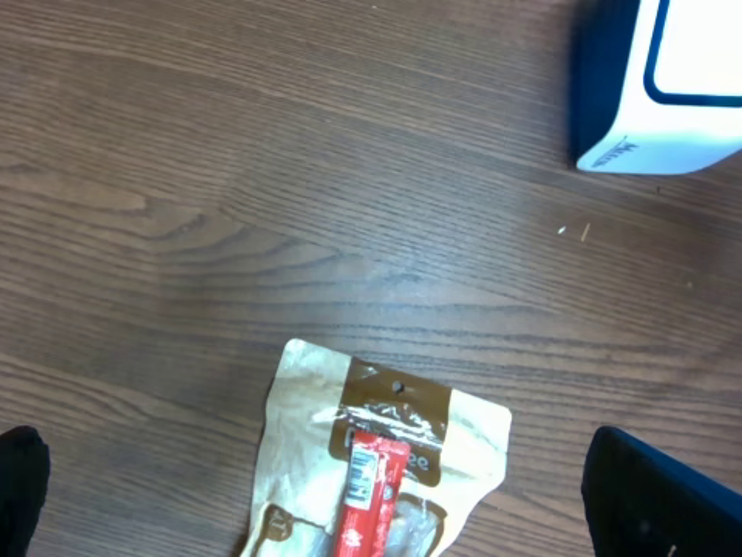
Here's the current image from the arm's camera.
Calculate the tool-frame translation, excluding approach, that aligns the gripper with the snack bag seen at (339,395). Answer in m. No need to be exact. 0.02 m right, 0.13 m down.
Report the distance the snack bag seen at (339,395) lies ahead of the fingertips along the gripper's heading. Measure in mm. 183 mm.
